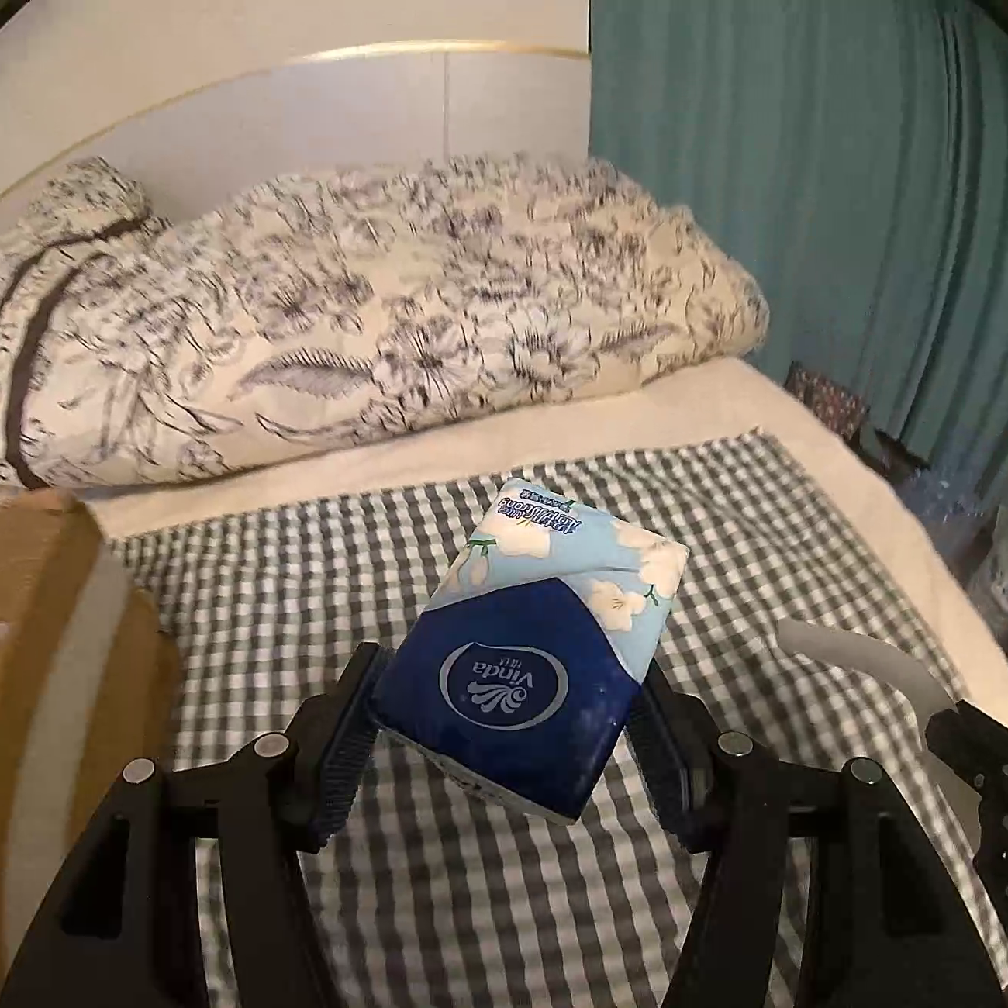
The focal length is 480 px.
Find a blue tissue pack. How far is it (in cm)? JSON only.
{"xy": [516, 677], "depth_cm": 9.2}
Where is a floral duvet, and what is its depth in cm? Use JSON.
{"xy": [322, 312], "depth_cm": 39.3}
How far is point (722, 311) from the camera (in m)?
0.527
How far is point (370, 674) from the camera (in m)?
0.098
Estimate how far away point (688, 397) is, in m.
0.516
